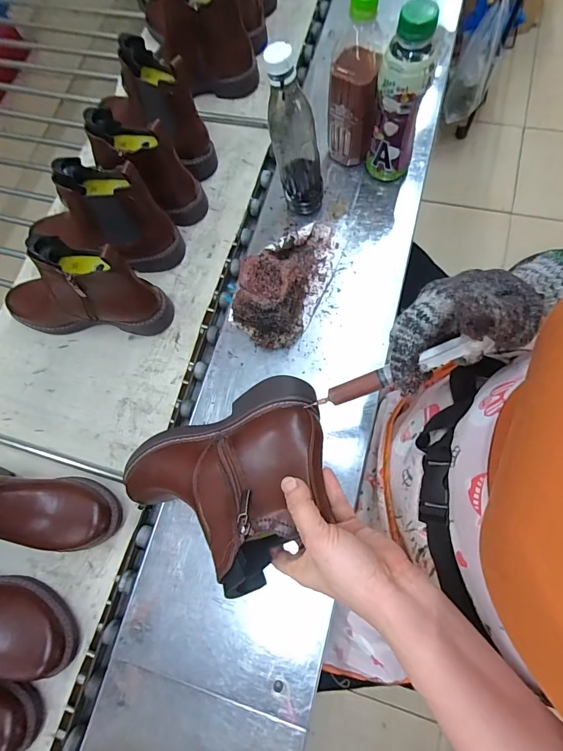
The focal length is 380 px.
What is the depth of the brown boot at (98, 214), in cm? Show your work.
Edges: (55, 189), (181, 235)
True size ≈ 18.9 cm
Size in pixels = √((181 − 55)² + (235 − 189)²) = 134 px
Distance = focal length × true size ÷ size in pixels = 380 × 18.9 ÷ 134 = 53.6 cm
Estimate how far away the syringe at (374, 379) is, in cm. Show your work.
Edges: (318, 400), (492, 342)
True size ≈ 16.0 cm
Size in pixels = √((492 − 318)² + (400 − 342)²) = 183 px
Distance = focal length × true size ÷ size in pixels = 380 × 16.0 ÷ 183 = 33.2 cm
